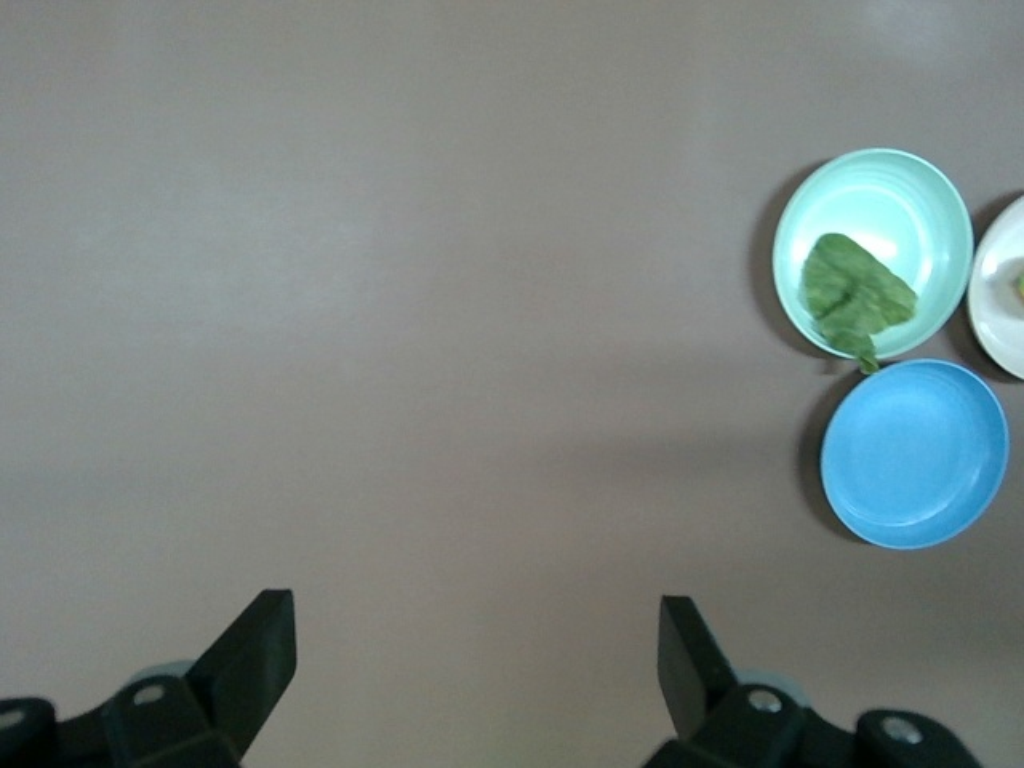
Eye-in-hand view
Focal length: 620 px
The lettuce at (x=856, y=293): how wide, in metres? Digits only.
0.102

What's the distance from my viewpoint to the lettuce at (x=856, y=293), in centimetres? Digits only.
59.7

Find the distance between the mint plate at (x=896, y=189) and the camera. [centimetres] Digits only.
60.0

